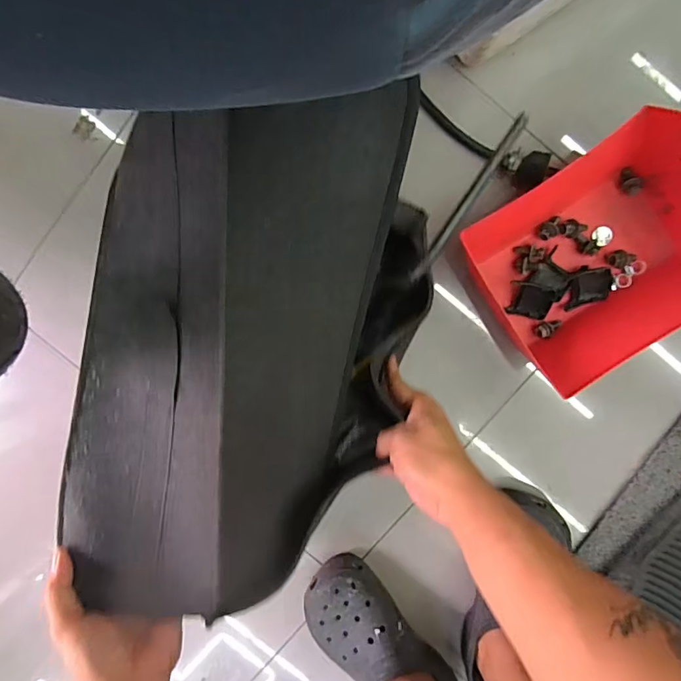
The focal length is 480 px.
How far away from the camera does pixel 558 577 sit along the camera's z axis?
0.31 meters

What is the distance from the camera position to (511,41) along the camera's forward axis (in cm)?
53.8

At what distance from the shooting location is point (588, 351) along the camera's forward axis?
1.821ft

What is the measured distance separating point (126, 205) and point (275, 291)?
14.3 cm

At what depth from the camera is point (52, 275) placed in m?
0.66

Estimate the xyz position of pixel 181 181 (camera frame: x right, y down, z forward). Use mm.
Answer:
(-115, -115, 350)

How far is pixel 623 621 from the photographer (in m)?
0.28

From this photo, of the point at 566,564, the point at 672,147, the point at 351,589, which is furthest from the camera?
the point at 351,589

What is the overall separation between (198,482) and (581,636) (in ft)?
0.95

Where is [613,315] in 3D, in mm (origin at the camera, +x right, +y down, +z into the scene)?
(320, -29, 568)

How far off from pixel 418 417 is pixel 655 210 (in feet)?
1.30

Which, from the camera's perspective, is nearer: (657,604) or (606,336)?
(606,336)

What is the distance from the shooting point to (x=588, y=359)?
1.796ft

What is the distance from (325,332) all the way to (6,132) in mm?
549

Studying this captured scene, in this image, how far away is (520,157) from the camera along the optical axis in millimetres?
571

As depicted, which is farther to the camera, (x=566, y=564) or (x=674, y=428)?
(x=674, y=428)

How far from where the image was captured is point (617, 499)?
62.8 centimetres

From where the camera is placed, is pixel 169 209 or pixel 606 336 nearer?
pixel 169 209

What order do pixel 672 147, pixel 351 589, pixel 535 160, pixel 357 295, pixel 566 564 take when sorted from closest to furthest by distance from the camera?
pixel 566 564 < pixel 357 295 < pixel 672 147 < pixel 535 160 < pixel 351 589

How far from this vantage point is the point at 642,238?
1.920 feet

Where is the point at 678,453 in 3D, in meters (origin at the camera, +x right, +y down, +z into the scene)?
(0.424, 0.142, 0.608)

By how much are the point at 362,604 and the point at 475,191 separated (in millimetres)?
521

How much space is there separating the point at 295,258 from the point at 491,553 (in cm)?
25.9
